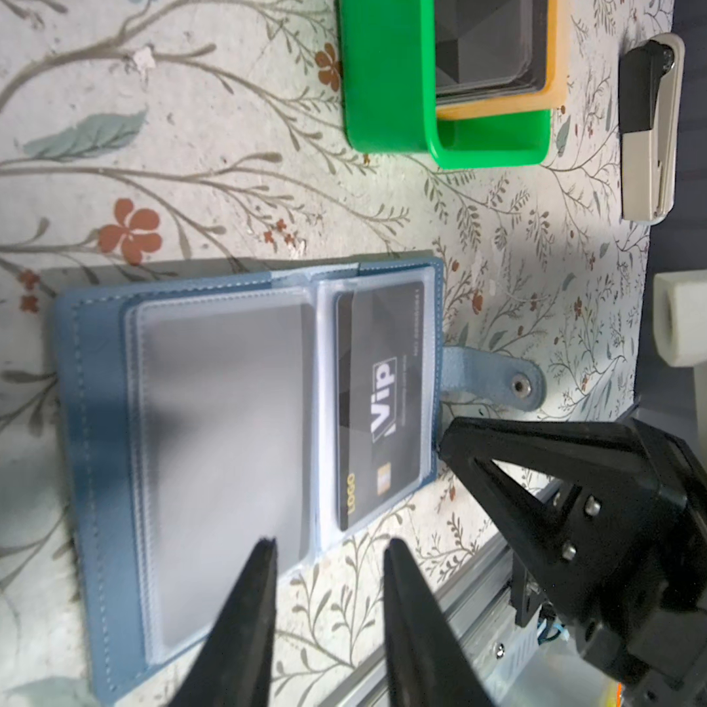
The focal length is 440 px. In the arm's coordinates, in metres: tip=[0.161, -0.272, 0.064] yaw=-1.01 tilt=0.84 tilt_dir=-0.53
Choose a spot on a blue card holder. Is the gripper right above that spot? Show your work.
Blue card holder: at (100, 465)
Where the gripper would land: (211, 492)
Offset right in the picture ≈ -0.028 m
Offset up in the picture ≈ 0.015 m
Picture right, in the arm's axes = (cos(yaw), sin(yaw)) = (cos(-1.01), sin(-1.01)) = (0.532, -0.847)
Picture up, in the arm's axes = (-sin(yaw), cos(yaw)) = (0.847, 0.532)
Move = offset right * picture right + offset up * picture up = -0.028 * (0.532, -0.847) + 0.015 * (0.847, 0.532) = (-0.002, 0.032) m
New position = tip + move = (0.161, -0.272) + (-0.002, 0.032) = (0.159, -0.240) m
Length of the move = sqrt((-0.002)^2 + 0.032^2) = 0.032 m
Lined up (within 0.02 m)? 0.032 >= 0.02, so no
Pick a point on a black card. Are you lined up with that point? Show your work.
Black card: at (379, 411)
Where the gripper would land: (211, 492)
Offset right in the picture ≈ 0.074 m
Offset up in the picture ≈ 0.005 m
Picture right, in the arm's axes = (cos(yaw), sin(yaw)) = (cos(-1.01), sin(-1.01)) = (0.532, -0.847)
Picture up, in the arm's axes = (-sin(yaw), cos(yaw)) = (0.847, 0.532)
Move = offset right * picture right + offset up * picture up = 0.074 * (0.532, -0.847) + 0.005 * (0.847, 0.532) = (0.044, -0.060) m
New position = tip + move = (0.161, -0.272) + (0.044, -0.060) = (0.205, -0.332) m
Length of the move = sqrt(0.044^2 + (-0.060)^2) = 0.074 m
Lined up (within 0.02 m)? 0.074 >= 0.02, so no
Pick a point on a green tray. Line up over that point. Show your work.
Green tray: at (385, 57)
Where the gripper would land: (211, 492)
Offset right in the picture ≈ 0.051 m
Offset up in the picture ≈ 0.118 m
Picture right, in the arm's axes = (cos(yaw), sin(yaw)) = (cos(-1.01), sin(-1.01)) = (0.532, -0.847)
Picture up, in the arm's axes = (-sin(yaw), cos(yaw)) = (0.847, 0.532)
Move = offset right * picture right + offset up * picture up = 0.051 * (0.532, -0.847) + 0.118 * (0.847, 0.532) = (0.127, 0.020) m
New position = tip + move = (0.161, -0.272) + (0.127, 0.020) = (0.288, -0.252) m
Length of the move = sqrt(0.127^2 + 0.020^2) = 0.129 m
Lined up to begin with (within 0.02 m)? 0.129 >= 0.02, so no
